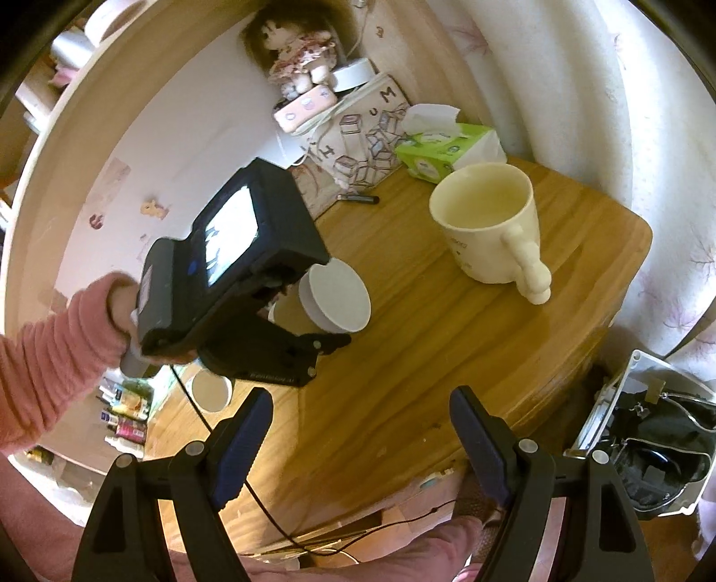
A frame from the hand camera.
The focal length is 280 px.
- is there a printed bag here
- yes
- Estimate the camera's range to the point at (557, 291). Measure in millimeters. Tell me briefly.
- It's roughly 204 millimetres from the lens.
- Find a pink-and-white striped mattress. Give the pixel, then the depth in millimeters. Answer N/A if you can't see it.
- N/A
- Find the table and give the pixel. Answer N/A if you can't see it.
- (425, 349)
